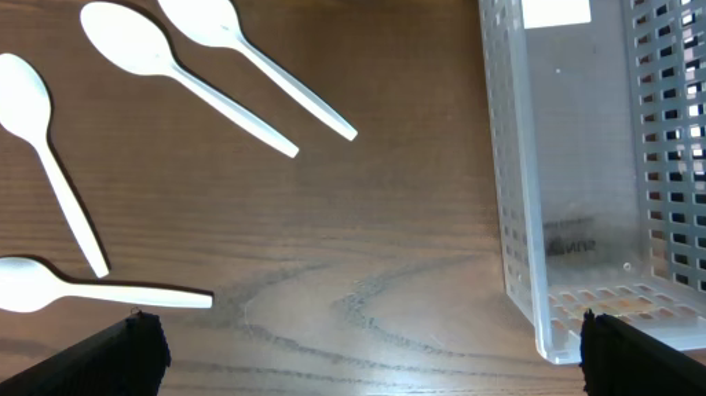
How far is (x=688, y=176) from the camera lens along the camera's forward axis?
10.57 inches

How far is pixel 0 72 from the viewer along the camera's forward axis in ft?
1.02

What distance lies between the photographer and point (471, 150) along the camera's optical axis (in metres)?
0.32

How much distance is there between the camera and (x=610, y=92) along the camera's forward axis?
311mm

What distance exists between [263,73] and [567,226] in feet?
0.80

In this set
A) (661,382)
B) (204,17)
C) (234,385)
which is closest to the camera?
(661,382)

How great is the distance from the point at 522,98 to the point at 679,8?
13.1 centimetres

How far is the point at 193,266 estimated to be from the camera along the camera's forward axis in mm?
319

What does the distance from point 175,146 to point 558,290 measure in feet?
0.96

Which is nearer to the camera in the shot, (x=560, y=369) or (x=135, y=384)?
(x=135, y=384)

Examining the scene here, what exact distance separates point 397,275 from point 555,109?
0.539 feet

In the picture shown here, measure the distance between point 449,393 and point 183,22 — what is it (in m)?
0.32

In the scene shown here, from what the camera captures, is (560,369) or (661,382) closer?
(661,382)

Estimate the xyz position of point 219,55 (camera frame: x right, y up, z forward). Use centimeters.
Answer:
(-9.3, 9.9, 31.1)

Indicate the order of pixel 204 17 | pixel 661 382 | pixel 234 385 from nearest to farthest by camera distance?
pixel 661 382, pixel 204 17, pixel 234 385

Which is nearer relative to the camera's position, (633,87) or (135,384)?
(135,384)

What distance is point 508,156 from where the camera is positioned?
0.890 feet

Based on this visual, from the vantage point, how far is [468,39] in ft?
1.02

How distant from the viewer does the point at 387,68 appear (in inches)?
12.28

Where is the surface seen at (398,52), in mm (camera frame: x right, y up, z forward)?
(32, 103, 311)

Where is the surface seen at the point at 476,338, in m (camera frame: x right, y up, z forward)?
(0.089, -0.101, 0.323)

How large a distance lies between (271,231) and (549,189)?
0.20 metres

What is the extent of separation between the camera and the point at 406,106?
313 millimetres
